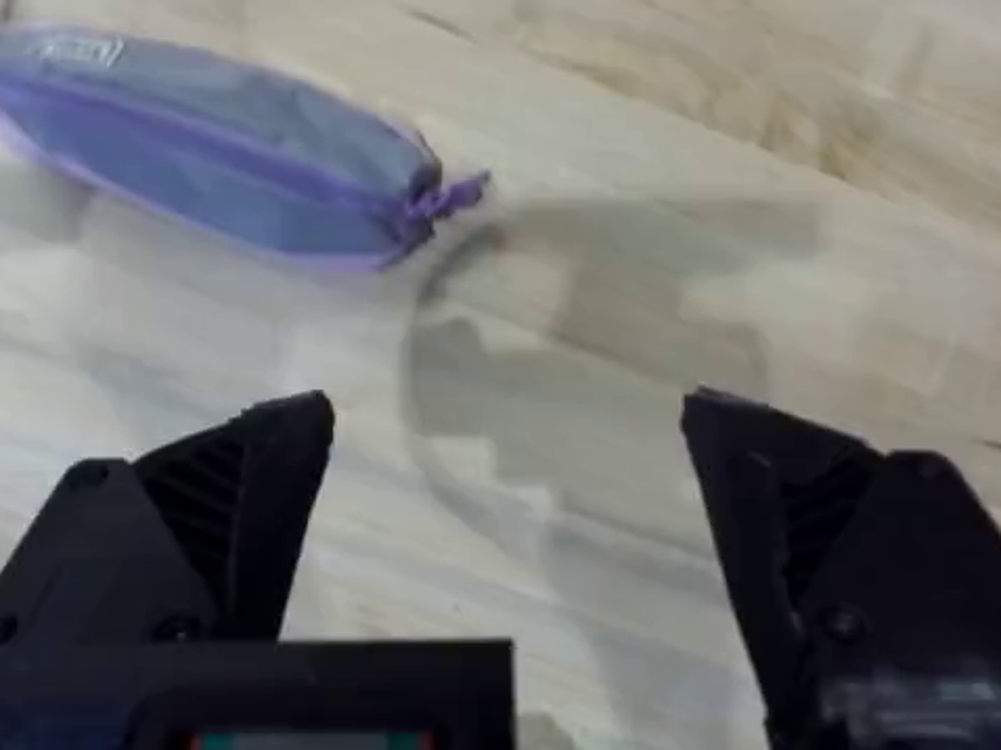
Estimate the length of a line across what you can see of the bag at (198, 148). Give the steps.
True size: about 7.6 cm
Endpoints: (175, 215), (231, 59)
Apparent size = sqrt((231 - 175)^2 + (215 - 59)^2) = 166 px
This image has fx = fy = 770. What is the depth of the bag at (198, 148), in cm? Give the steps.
Distance = focal length * true size / apparent size = 770 * 7.6 / 166 = 35.3 cm
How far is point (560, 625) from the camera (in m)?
0.45
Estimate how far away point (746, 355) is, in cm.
42.5
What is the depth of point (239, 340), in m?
0.42
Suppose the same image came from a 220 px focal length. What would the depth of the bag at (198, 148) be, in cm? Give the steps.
Distance = focal length * true size / apparent size = 220 * 7.6 / 166 = 10.1 cm
